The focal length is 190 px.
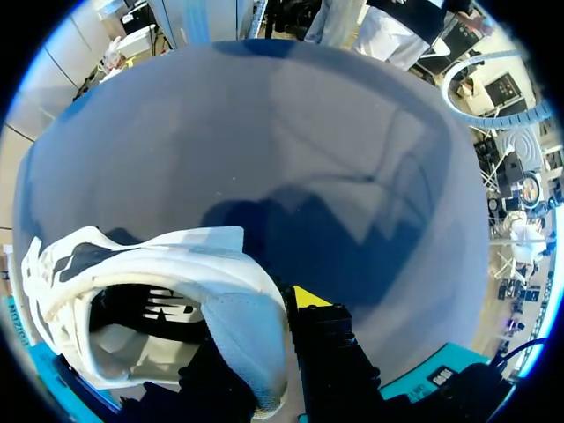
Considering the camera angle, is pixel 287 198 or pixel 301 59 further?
pixel 301 59

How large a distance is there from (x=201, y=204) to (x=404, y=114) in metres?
0.354

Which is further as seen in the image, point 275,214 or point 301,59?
point 301,59

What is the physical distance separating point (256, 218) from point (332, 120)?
160mm

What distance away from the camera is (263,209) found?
7.50 inches

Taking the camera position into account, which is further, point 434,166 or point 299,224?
point 434,166

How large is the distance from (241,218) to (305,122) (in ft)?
0.455

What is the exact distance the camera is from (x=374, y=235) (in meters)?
0.205

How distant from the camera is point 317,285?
0.189 m

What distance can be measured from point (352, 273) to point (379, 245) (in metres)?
0.050

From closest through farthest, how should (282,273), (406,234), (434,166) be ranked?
(282,273)
(406,234)
(434,166)

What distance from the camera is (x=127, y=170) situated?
173mm

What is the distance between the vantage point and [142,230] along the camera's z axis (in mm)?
170

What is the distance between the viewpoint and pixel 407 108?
0.805 ft

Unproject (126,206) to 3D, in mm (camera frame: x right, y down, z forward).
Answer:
(-187, -11, 169)

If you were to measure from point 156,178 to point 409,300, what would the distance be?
0.372m

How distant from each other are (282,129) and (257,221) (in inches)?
4.37

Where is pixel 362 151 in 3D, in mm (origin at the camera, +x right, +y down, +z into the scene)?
(107, -84, 216)

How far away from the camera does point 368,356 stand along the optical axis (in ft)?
0.615

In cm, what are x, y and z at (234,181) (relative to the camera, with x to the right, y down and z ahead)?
(-4.8, -3.7, 19.0)

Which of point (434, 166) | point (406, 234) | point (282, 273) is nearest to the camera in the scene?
point (282, 273)

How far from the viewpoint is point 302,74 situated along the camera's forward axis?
0.219 meters

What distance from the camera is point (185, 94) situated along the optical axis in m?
0.193
